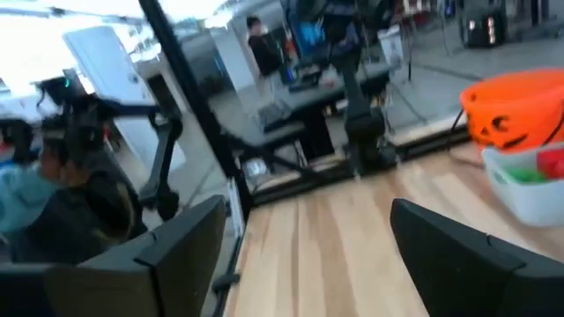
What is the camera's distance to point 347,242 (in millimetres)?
554

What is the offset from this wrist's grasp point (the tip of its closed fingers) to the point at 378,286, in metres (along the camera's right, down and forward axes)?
(0.139, 0.178, 0.332)

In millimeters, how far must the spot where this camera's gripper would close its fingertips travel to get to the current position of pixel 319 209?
597

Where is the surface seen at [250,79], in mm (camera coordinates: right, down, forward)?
(-478, -1226, 4365)

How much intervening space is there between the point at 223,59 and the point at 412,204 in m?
4.46

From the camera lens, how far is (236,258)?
2.079ft

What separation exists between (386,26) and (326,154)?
725 millimetres

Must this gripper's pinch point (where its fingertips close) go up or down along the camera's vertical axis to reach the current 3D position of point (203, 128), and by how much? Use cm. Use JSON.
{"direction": "up", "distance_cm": 9.8}

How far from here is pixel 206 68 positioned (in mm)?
4253

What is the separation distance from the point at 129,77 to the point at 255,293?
3.78 meters

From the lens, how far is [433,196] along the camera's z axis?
1.906 feet

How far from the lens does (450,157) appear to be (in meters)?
0.68

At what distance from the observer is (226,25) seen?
4046 mm

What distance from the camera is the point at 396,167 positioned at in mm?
732

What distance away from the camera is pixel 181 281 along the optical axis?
7.1 cm

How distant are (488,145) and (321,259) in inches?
16.60

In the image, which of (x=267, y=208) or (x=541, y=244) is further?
(x=267, y=208)

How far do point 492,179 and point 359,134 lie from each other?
29.1 centimetres

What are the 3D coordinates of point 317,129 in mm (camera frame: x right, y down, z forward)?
(143, -120, 1148)

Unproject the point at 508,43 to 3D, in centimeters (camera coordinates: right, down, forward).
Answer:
(334.9, -171.7, 417.5)

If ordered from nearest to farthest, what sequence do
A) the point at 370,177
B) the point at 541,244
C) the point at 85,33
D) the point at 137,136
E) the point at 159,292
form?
1. the point at 159,292
2. the point at 541,244
3. the point at 370,177
4. the point at 85,33
5. the point at 137,136

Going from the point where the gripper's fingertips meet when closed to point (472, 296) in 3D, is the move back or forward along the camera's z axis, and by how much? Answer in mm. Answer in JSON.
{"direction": "back", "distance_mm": 42}

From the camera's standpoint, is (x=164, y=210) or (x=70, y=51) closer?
(x=164, y=210)

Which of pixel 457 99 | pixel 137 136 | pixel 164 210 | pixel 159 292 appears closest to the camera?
pixel 159 292

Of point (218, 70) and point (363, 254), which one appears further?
point (218, 70)

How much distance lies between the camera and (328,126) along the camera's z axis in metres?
1.17

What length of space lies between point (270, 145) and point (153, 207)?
1.600ft
